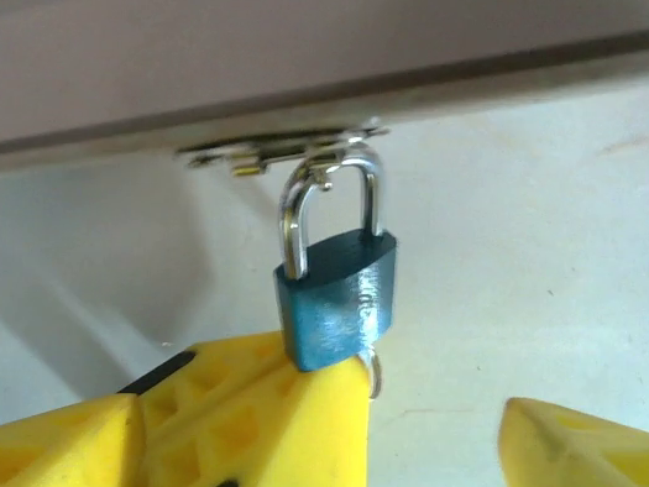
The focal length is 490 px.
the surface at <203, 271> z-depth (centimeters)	15.3
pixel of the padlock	<335, 303>
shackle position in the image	<294, 216>
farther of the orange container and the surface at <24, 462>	Not visible.
